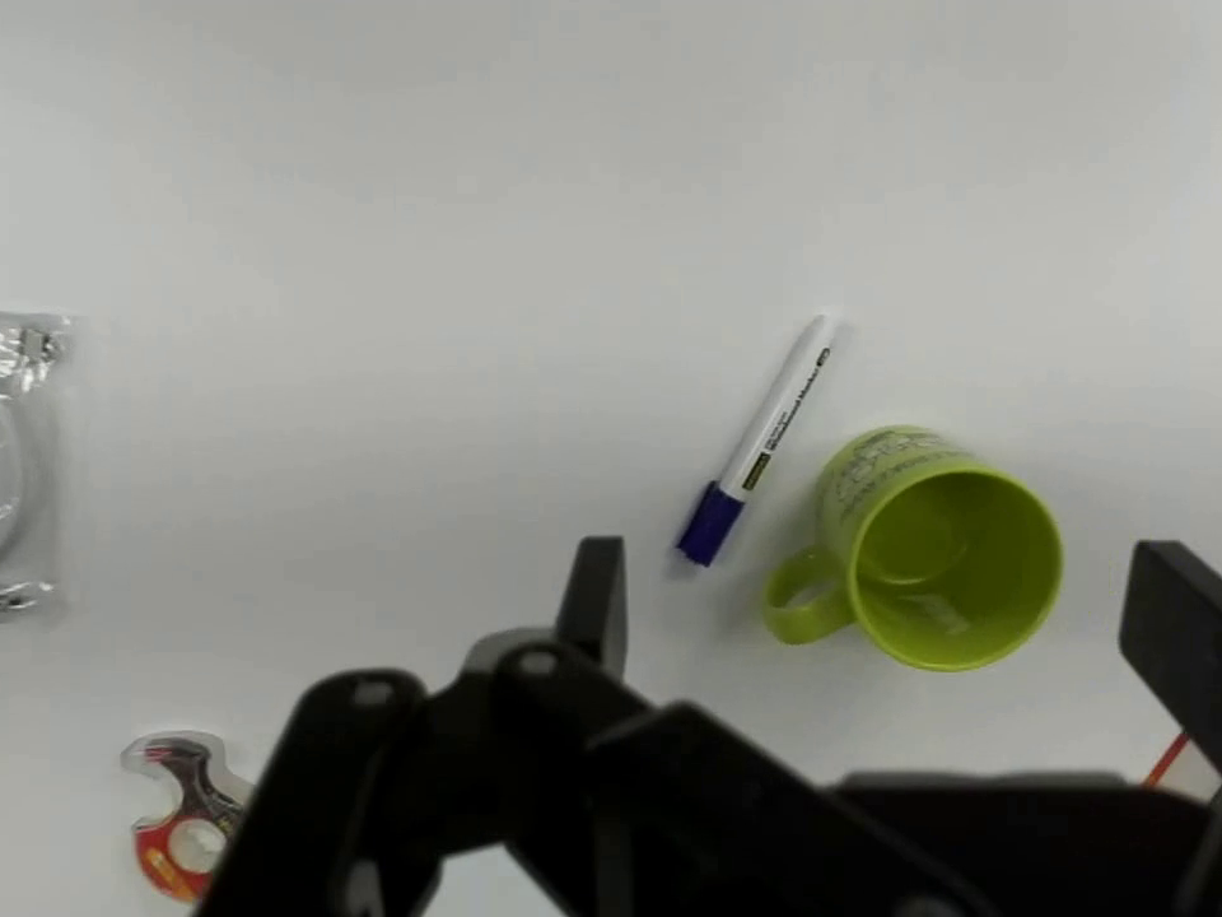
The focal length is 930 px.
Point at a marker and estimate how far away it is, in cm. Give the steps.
Position in the image: (727, 494)
Edges: (688, 557), (834, 319)
Span in pixels = √((834 − 688)² + (557 − 319)²) = 279 px
Real span ≈ 13.1 cm
Distance = focal length × real span ÷ span in pixels = 930 × 13.1 ÷ 279 = 43.7 cm
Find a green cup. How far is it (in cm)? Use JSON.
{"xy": [931, 564], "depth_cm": 45.6}
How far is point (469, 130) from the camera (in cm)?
41.5
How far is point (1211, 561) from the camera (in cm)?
47.5
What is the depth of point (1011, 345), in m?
0.447
